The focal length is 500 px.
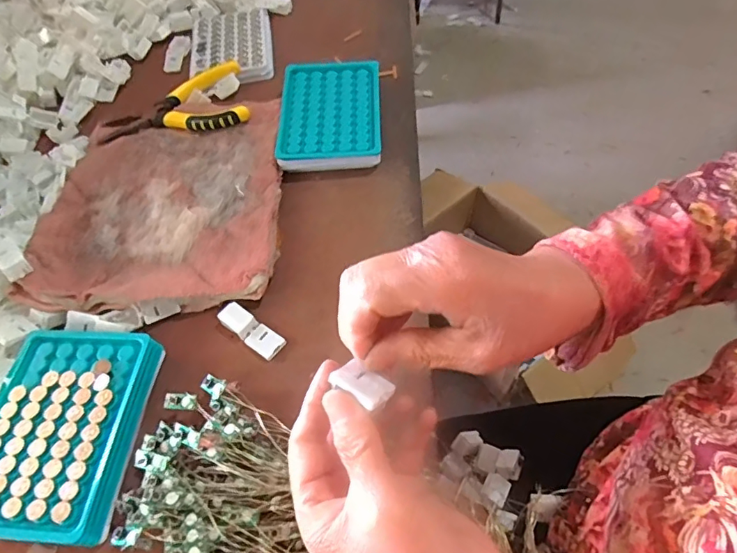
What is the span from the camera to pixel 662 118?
1495 millimetres

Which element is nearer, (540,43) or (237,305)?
(237,305)

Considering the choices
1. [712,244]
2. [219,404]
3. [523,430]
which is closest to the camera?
[712,244]

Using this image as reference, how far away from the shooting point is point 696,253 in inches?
10.88

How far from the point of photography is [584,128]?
145.5cm

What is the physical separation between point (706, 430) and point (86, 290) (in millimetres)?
423

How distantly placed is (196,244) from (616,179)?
4.261ft

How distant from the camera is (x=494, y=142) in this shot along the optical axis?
4.784 ft

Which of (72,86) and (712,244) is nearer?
(712,244)

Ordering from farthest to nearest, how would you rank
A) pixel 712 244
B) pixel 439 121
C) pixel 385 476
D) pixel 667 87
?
pixel 667 87 → pixel 439 121 → pixel 712 244 → pixel 385 476

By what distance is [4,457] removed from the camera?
0.319 meters

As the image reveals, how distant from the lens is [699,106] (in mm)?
1553

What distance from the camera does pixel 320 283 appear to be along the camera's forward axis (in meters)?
0.403

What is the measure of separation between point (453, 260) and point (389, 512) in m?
0.109

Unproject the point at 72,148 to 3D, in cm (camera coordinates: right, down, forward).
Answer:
(-28.7, -12.5, 48.6)

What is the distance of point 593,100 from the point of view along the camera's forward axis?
4.970ft

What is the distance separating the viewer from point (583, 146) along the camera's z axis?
4.698ft

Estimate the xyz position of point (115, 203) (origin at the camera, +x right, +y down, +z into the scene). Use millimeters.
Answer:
(-232, -67, 459)

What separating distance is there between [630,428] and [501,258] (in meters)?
0.261

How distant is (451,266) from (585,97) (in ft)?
5.032

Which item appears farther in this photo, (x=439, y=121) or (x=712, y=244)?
(x=439, y=121)

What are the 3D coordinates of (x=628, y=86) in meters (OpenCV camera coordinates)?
(0.828, -0.604, 1.595)

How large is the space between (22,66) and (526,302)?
592mm
